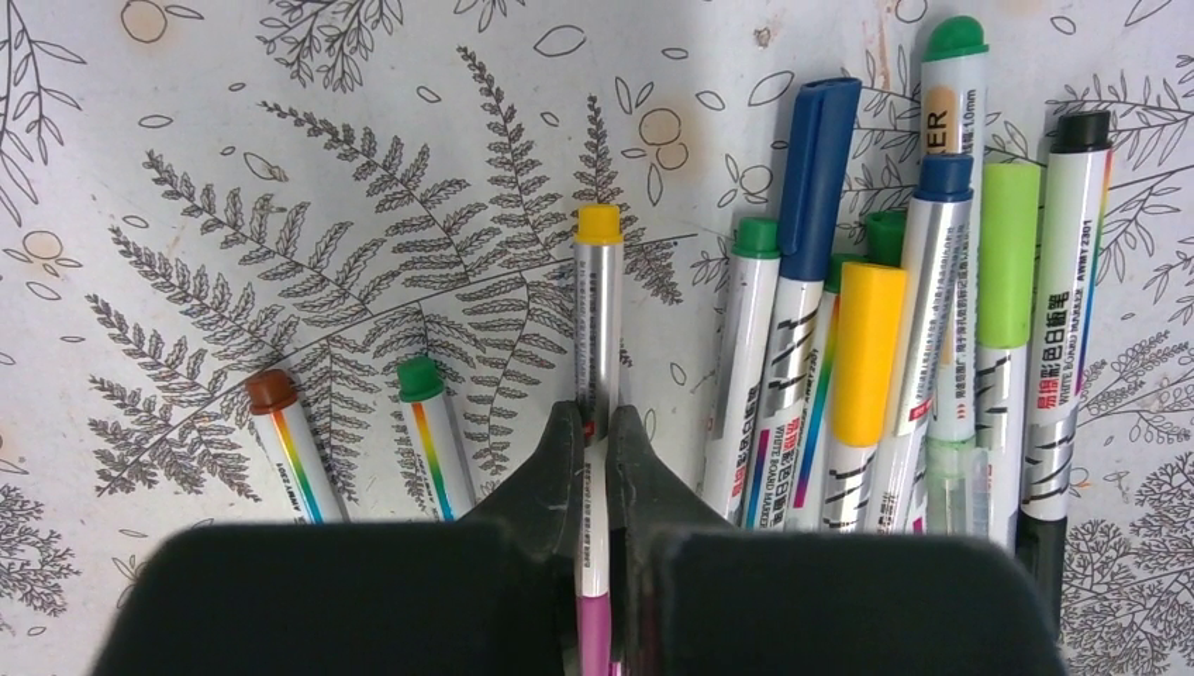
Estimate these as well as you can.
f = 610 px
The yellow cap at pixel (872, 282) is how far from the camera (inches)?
4.7 inches.
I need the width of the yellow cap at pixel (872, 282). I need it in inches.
0.5 inches.
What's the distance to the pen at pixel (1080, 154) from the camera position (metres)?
0.125 metres.
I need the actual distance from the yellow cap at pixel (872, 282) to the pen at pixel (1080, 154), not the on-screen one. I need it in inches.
2.1 inches.
